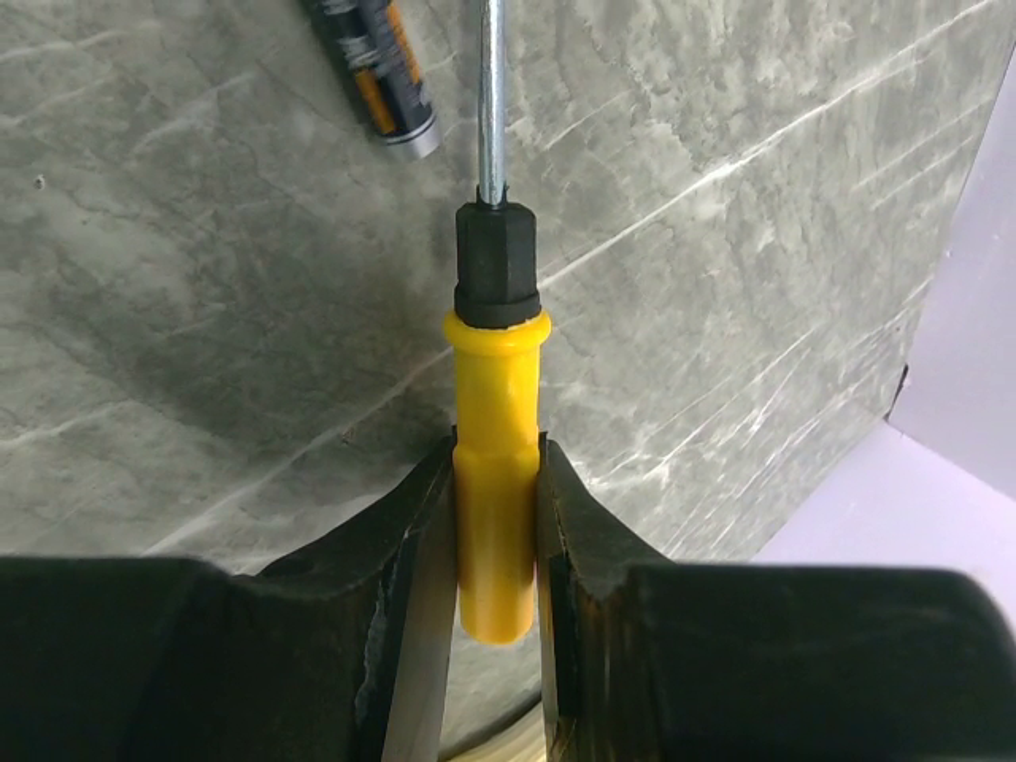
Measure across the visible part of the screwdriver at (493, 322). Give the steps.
Real size ~ 1.8 cm
Endpoints: (445, 322), (550, 322)
Apparent size = 550 - 445 = 105 px
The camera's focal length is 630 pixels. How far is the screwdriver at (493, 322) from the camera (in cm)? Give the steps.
Depth = focal length * real size / apparent size = 630 * 1.8 / 105 = 10.8 cm
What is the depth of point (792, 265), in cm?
21.5
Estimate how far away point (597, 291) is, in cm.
15.2
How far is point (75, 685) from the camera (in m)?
0.031
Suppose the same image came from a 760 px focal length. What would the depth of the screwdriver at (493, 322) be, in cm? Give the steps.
Depth = focal length * real size / apparent size = 760 * 1.8 / 105 = 13.0 cm
